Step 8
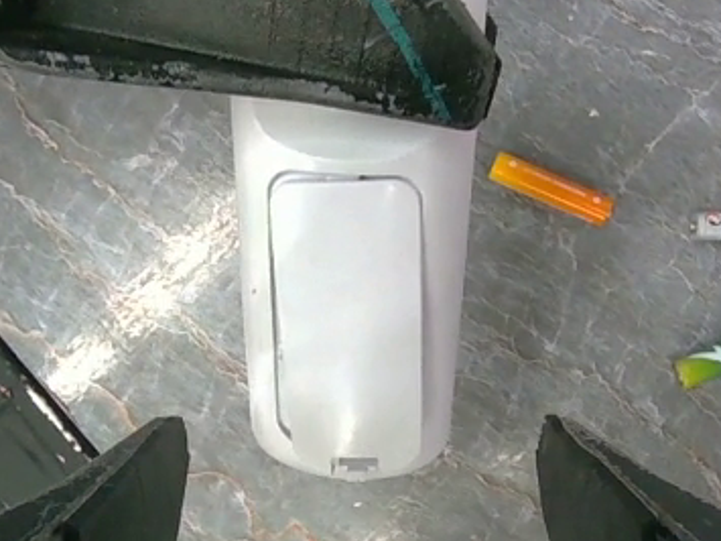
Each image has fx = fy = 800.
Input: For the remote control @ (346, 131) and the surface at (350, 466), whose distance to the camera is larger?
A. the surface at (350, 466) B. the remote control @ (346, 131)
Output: A
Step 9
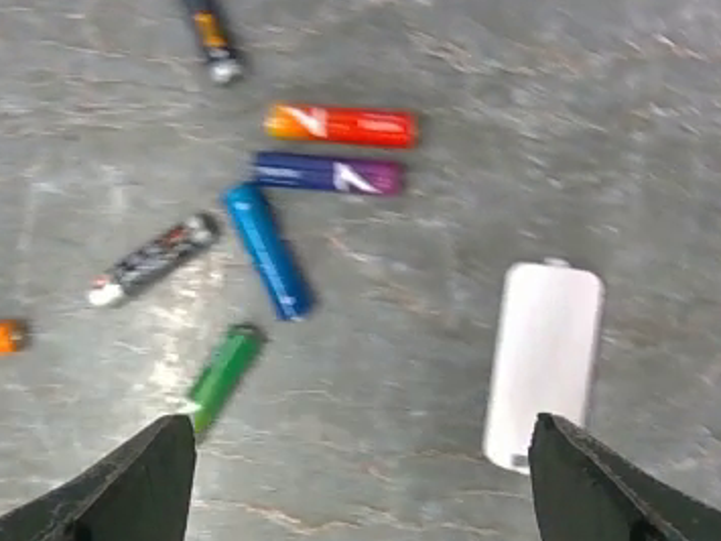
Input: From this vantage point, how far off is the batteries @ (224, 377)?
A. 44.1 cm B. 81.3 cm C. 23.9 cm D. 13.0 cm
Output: C
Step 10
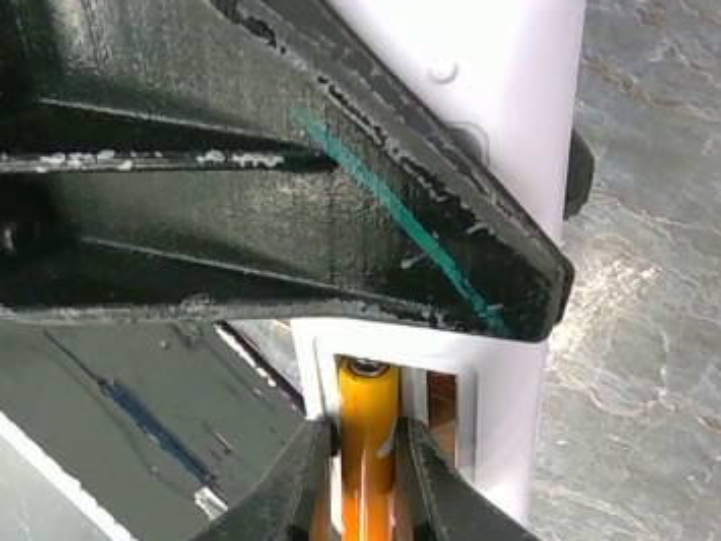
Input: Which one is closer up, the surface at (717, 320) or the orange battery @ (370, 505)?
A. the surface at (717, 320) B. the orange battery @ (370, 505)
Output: B
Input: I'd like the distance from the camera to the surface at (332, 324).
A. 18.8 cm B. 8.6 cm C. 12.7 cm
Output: C
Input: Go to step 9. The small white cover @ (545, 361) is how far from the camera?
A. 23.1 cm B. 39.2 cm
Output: A
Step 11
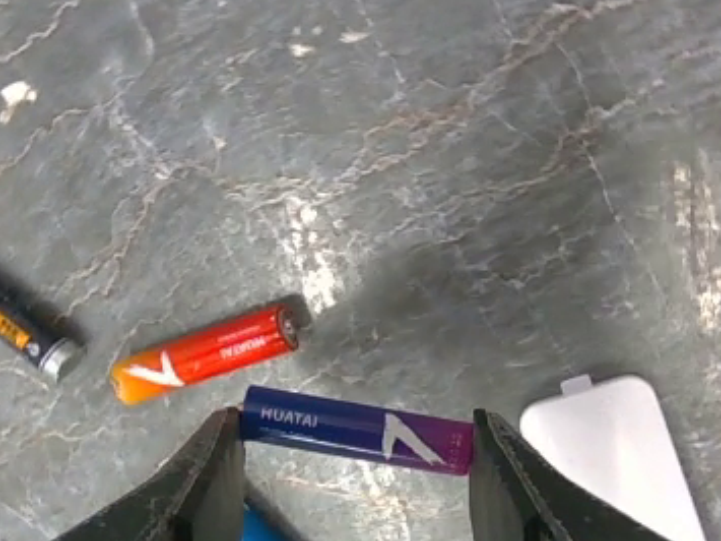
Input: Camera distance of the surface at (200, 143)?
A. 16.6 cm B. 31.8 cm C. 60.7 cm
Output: A
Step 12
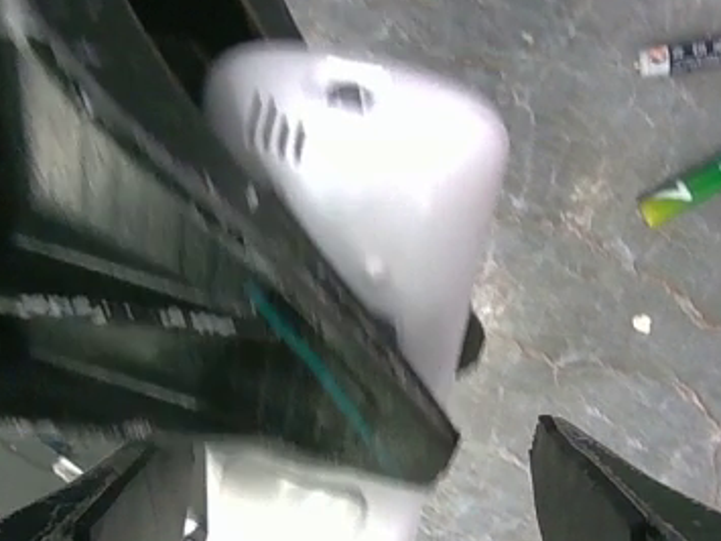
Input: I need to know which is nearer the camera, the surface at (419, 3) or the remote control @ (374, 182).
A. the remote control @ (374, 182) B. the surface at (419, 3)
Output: A
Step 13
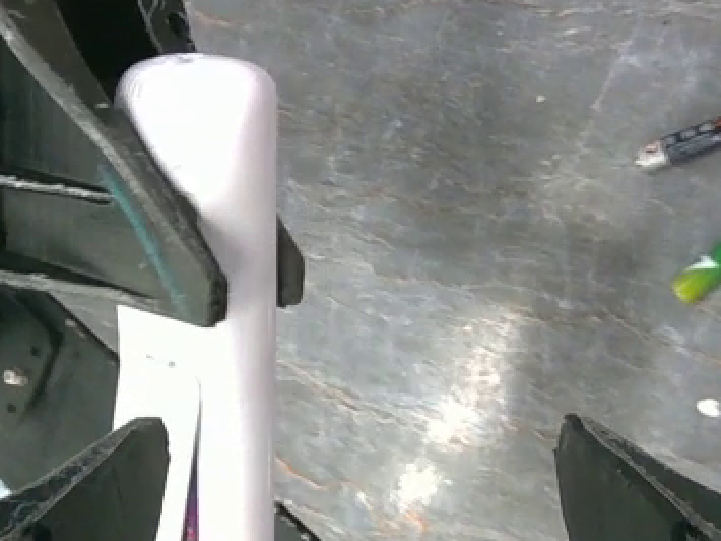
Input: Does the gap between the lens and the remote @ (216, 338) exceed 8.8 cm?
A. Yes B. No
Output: A
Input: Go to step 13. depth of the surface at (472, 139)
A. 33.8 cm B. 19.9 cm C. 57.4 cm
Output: A
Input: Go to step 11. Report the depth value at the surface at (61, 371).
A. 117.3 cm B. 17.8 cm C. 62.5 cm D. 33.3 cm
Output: B
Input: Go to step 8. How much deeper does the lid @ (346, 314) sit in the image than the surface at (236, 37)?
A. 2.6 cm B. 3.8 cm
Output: A
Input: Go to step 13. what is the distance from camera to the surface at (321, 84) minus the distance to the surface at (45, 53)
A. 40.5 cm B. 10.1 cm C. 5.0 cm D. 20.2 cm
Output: D
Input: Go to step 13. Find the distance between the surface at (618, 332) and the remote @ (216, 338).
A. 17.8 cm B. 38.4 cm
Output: A
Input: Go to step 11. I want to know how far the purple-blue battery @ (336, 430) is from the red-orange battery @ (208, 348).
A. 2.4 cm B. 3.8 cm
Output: B
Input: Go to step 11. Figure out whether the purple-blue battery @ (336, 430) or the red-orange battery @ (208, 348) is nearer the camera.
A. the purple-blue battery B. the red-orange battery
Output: A
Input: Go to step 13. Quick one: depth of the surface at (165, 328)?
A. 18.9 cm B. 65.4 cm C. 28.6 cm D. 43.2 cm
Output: A
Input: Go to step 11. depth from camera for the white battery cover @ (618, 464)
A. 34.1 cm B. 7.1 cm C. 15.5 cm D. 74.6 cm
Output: C
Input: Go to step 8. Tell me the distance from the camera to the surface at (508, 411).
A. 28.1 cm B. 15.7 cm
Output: A
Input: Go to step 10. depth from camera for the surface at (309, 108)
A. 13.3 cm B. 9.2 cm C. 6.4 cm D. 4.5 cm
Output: B
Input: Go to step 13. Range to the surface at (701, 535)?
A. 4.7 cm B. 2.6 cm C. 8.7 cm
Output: C
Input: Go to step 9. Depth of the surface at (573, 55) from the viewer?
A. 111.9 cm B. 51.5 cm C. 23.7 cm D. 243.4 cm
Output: C
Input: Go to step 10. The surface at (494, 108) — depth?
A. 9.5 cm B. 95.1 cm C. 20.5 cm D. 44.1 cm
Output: A
